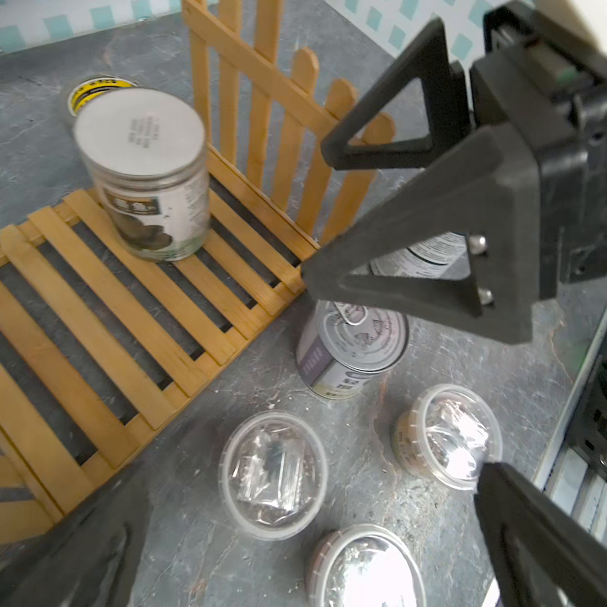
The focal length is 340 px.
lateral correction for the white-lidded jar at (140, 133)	left
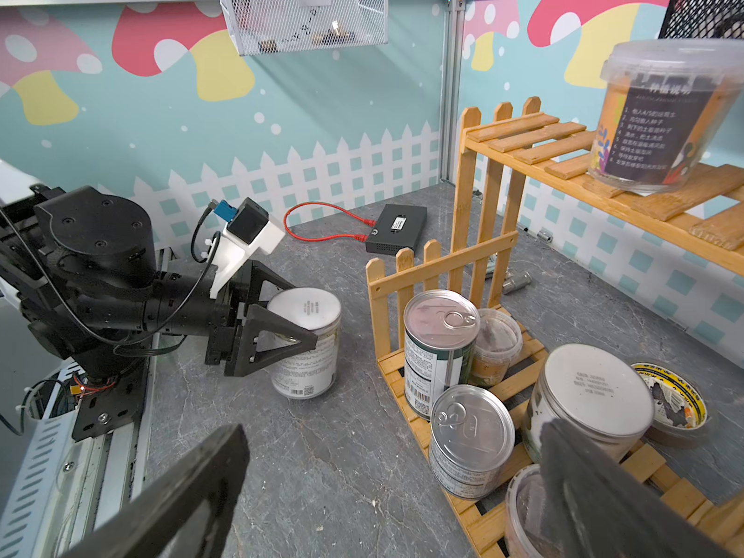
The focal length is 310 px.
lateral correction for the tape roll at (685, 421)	right
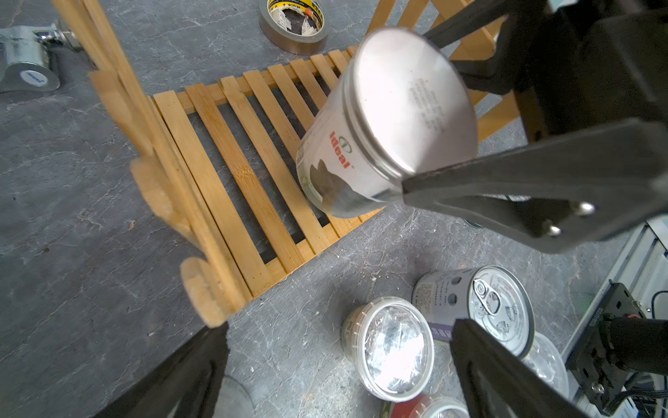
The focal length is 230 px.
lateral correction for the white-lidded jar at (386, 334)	right
